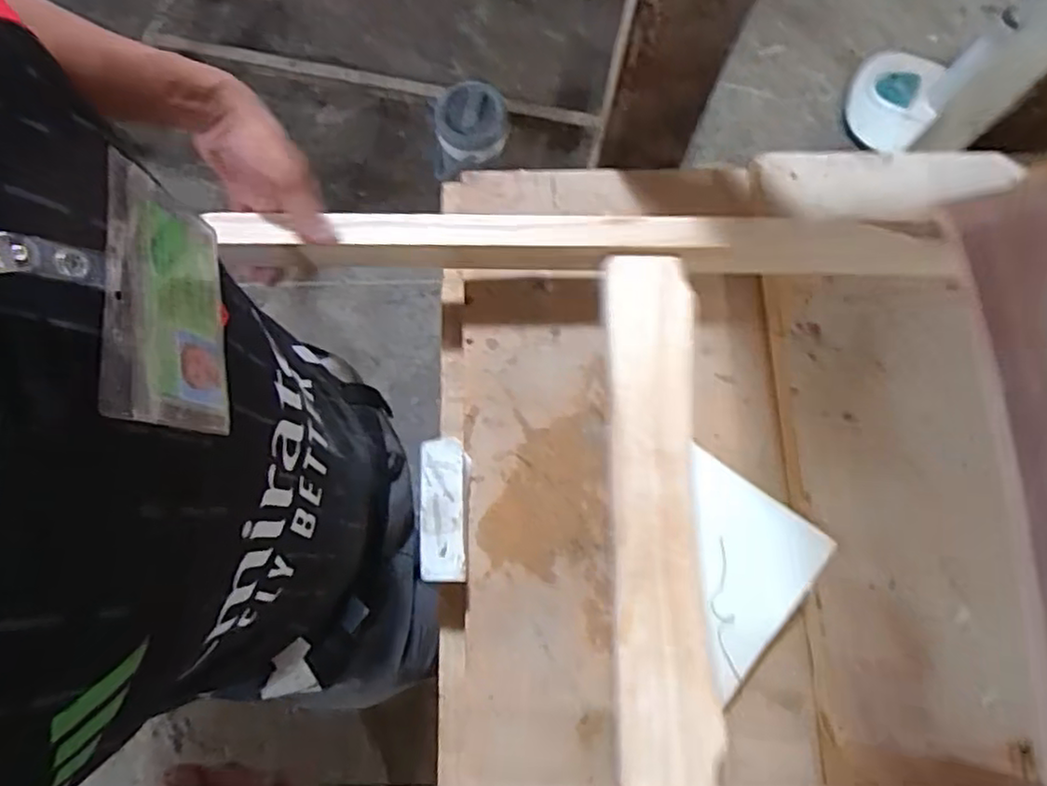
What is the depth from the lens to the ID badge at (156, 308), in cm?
27.7
